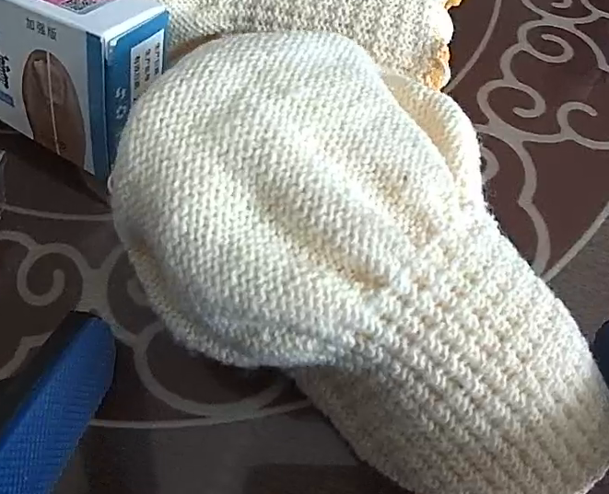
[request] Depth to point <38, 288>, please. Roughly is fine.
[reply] Depth: 0.13 metres.
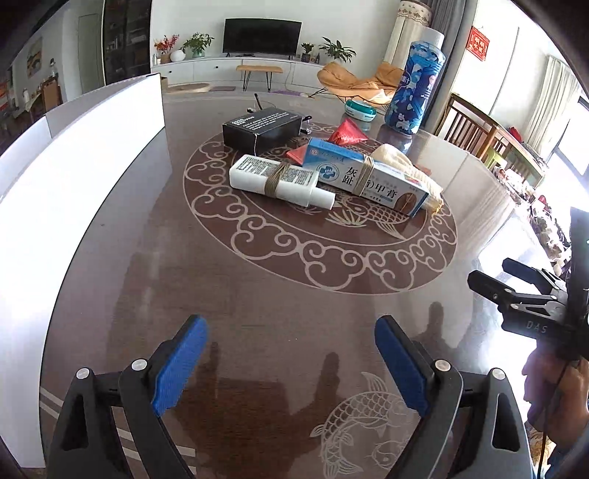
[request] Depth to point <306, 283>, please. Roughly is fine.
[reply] Depth: 0.17 metres.
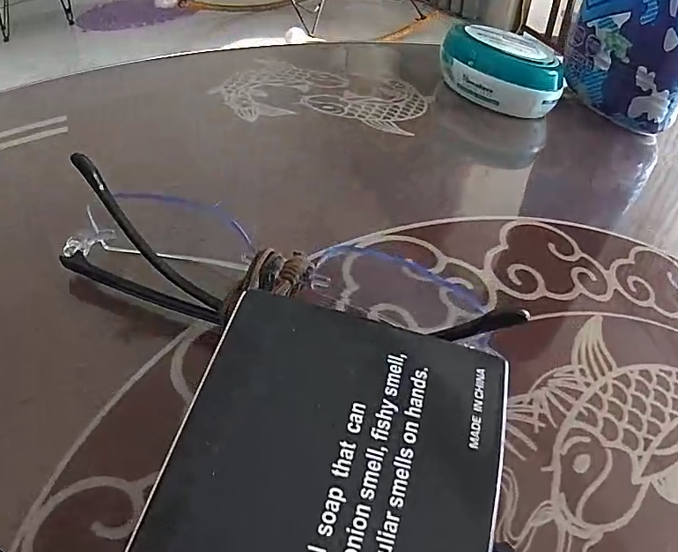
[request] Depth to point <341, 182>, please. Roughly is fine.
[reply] Depth: 0.21 metres.
